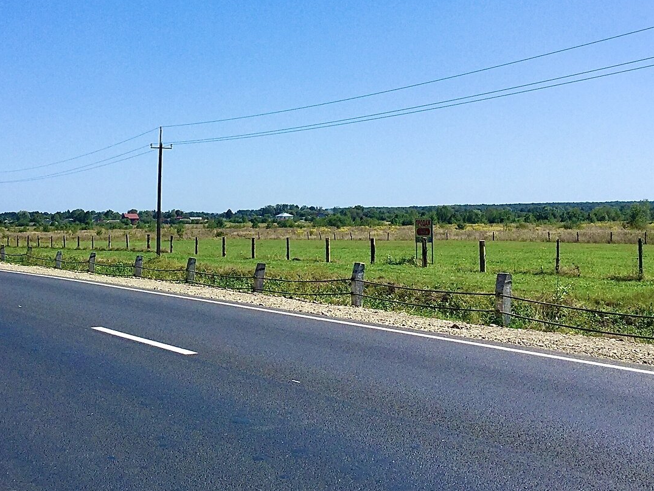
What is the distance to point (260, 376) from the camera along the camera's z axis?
30.4 feet

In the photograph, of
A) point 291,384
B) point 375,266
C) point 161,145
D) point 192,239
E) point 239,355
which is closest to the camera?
point 291,384

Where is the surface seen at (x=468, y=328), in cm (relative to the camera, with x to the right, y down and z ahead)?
(258, 152, 1369)

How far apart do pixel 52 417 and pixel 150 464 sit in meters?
1.99

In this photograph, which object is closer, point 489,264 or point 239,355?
point 239,355

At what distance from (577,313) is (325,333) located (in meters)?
6.35

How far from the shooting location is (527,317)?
15308 millimetres

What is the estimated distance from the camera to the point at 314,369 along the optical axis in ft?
31.9

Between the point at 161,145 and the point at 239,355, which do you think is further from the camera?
the point at 161,145

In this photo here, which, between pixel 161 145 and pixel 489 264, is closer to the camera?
pixel 489 264

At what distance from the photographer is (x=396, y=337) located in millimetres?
12434

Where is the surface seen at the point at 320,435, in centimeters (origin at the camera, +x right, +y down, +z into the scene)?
(-6, 168, 675)

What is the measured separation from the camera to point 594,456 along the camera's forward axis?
5998 mm

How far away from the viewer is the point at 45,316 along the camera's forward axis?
15684 mm

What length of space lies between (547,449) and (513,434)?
0.48 meters

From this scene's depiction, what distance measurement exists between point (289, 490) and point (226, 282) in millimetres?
19651

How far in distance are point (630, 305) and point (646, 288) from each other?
183 inches

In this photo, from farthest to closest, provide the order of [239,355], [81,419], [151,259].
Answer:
[151,259] > [239,355] > [81,419]

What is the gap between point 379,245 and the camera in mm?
59427

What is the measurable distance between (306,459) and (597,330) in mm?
9009

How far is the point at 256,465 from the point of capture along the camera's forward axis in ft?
19.6

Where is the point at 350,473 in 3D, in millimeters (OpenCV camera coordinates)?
(178, 1718, 5756)

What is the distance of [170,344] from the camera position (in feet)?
39.0
